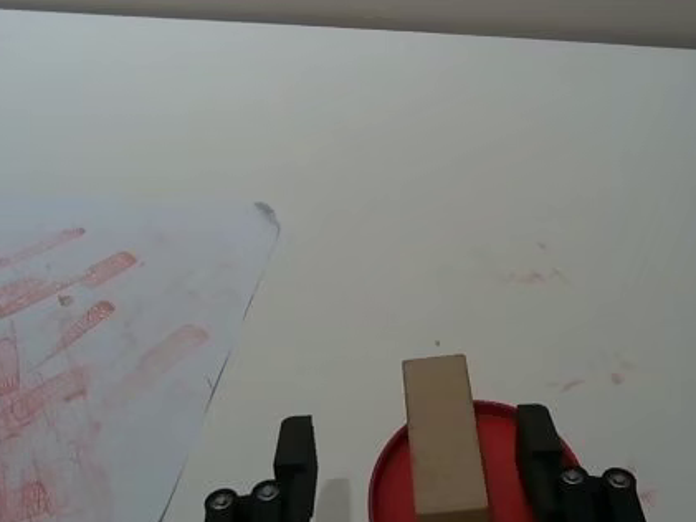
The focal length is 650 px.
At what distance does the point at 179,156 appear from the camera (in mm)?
332

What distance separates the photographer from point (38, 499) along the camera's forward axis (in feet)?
0.707

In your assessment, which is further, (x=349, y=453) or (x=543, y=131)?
(x=543, y=131)

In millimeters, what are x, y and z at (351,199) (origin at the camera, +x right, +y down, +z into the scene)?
(2, -28, 299)

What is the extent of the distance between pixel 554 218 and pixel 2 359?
227mm

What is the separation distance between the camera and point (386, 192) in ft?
0.980

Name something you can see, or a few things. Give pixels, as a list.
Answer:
- stamp (445, 453)

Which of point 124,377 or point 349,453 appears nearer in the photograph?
point 349,453

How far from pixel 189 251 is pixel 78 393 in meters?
0.075

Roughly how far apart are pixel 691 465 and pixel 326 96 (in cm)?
24.7

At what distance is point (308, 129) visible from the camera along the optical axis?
335 millimetres

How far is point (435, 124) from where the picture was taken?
323 mm

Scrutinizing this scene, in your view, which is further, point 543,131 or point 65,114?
point 65,114

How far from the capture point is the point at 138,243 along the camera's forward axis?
29.3cm

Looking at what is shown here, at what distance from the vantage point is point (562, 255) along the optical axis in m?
0.261

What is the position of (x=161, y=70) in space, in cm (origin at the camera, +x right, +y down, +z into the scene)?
(-10.7, -11.0, 38.4)

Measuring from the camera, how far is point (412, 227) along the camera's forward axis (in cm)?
28.3

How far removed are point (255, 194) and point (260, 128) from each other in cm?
4.9
